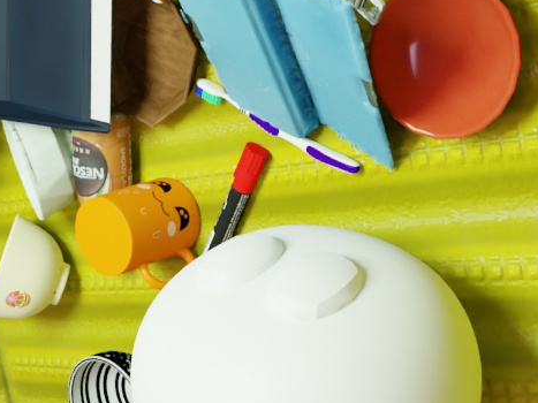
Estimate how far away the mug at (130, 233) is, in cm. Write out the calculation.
Edge pixels: (74, 230), (200, 230)
Physical size ≈ 12.1 cm
Size in the image = 200 - 74 = 126 px
Focal length ≈ 1060 px
Distance from the camera = focal length · physical size / size in the image = 1060 · 12.1 / 126 = 101.8 cm
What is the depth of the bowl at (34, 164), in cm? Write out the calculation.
Edge pixels: (8, 120), (42, 220)
Physical size ≈ 11.0 cm
Size in the image = √((42 - 8)² + (220 - 120)²) = 106 px
Distance from the camera = focal length · physical size / size in the image = 1060 · 11.0 / 106 = 110.0 cm
